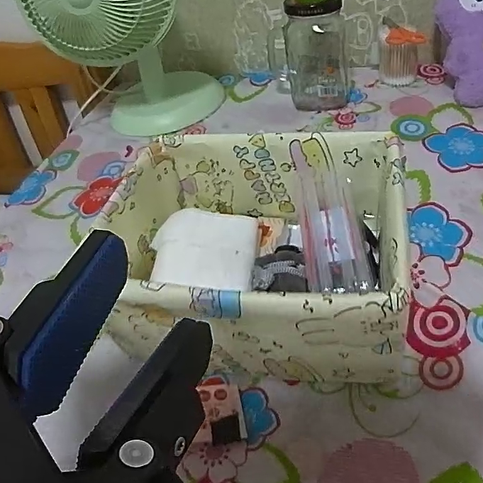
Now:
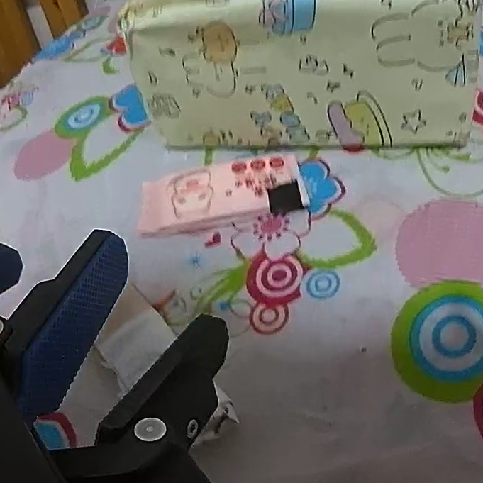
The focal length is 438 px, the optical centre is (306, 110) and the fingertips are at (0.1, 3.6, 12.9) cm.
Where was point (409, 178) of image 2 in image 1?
[338, 415]
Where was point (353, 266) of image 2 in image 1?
out of view
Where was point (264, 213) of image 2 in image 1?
[209, 442]
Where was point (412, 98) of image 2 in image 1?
[340, 362]
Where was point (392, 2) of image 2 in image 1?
[314, 308]
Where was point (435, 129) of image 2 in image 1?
[365, 376]
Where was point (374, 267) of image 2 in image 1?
out of view
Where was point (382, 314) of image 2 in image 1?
out of view
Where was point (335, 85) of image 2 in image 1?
[267, 350]
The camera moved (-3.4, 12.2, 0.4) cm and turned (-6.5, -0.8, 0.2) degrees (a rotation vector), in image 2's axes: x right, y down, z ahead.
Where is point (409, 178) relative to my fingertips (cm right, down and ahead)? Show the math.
Match in image 1: (338, 415)
Lens distortion: too large to triangulate
Estimated depth ≈ 23.3 cm
Right of the camera = (x - centre x) · depth / focal length = (409 - 306) · 23.3 / 438 = 5.5 cm
Down from the camera = (y - centre y) · depth / focal length = (178 - 110) · 23.3 / 438 = 3.6 cm
From the fingertips = (right, down, depth) - fingertips = (5.5, 3.6, 23.3) - (0.1, 3.6, 12.9) = (5.4, 0.0, 10.4) cm
Between the fingers? no
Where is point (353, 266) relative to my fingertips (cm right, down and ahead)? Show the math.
Match in image 1: out of view, so can't triangulate
Estimated depth ≈ 19.2 cm
Right of the camera ≈ 2.2 cm
Down from the camera ≈ 7.2 cm
From the fingertips = (right, down, depth) - fingertips = (2.2, 7.2, 19.2) - (0.1, 3.6, 12.9) = (2.1, 3.6, 6.3) cm
Between the fingers? no
